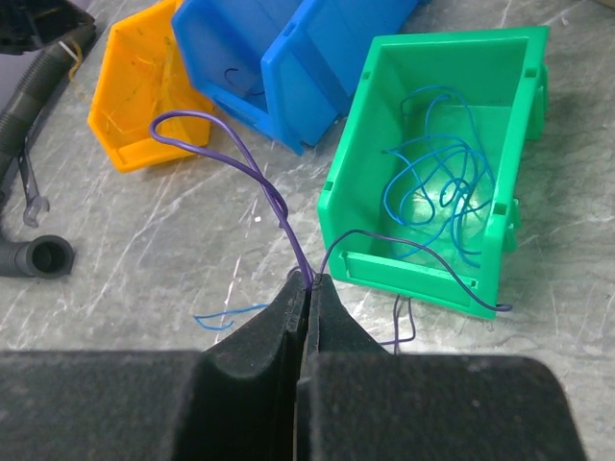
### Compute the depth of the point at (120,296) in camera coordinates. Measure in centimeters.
47.6

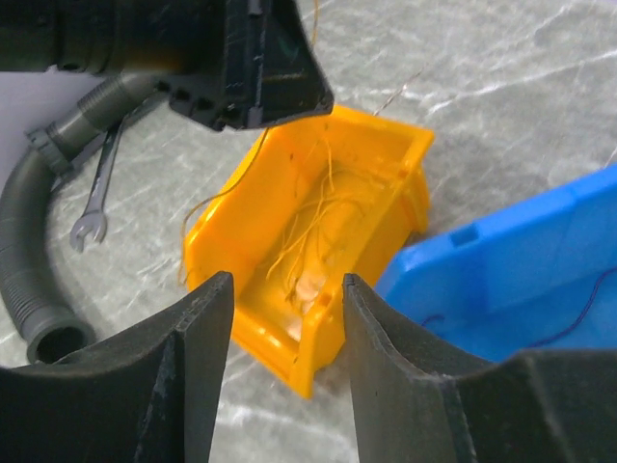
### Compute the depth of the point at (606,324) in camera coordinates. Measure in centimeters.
24.4

